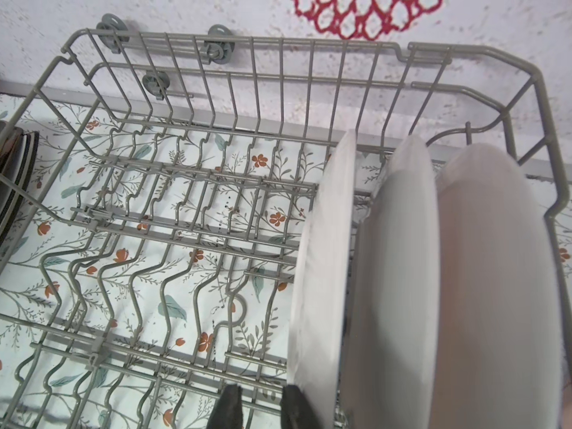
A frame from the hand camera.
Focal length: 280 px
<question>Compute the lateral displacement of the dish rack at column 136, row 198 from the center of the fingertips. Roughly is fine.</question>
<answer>Approximately 14 centimeters to the left.</answer>
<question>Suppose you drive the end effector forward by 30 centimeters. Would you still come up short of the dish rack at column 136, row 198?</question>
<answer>No</answer>
